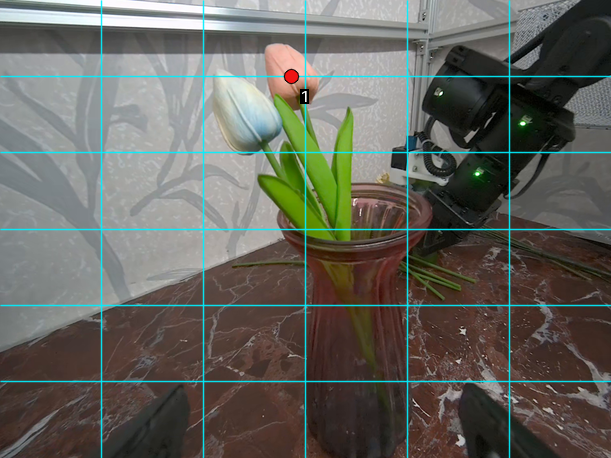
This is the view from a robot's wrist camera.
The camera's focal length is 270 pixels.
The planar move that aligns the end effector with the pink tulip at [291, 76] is 1 inch left and 4 inches up.
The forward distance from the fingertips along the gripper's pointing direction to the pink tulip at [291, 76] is 6 inches.
